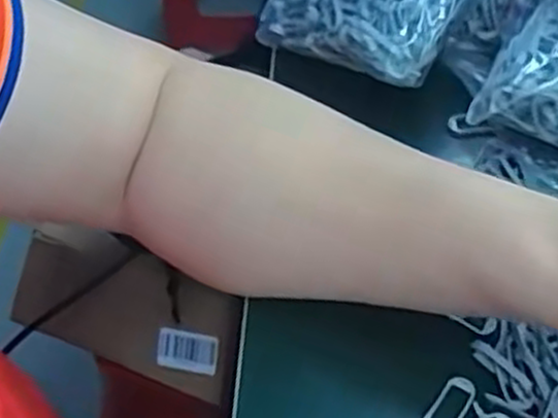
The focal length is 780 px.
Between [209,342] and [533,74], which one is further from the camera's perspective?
[209,342]

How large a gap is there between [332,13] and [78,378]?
41.5 cm

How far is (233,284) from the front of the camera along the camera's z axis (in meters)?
0.360

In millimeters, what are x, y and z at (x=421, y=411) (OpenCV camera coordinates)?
(60, 86, 329)

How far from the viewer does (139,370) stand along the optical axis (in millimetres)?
622

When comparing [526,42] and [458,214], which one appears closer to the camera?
[458,214]

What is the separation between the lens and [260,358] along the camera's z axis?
1.155 feet

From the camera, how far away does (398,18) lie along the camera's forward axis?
39.4 centimetres

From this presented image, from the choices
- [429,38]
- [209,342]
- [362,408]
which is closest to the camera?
[362,408]

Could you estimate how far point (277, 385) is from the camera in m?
0.345

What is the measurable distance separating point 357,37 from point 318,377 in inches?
6.84

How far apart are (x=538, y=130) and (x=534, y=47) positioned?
0.128 ft

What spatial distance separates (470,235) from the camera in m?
0.286

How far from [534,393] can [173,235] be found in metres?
0.171

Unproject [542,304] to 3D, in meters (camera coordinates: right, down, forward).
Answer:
(0.091, 0.033, 0.266)

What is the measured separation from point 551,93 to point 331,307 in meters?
0.140

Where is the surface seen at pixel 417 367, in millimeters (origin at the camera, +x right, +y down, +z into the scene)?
(60, 69, 339)

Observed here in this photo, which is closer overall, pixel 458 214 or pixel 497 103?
pixel 458 214

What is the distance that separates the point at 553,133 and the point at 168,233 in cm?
18.8

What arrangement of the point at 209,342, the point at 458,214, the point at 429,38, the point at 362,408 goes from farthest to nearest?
the point at 209,342
the point at 429,38
the point at 362,408
the point at 458,214

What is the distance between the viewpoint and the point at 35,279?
2.116 ft

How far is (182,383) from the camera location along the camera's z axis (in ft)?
2.011

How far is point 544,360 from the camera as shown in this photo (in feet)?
1.074
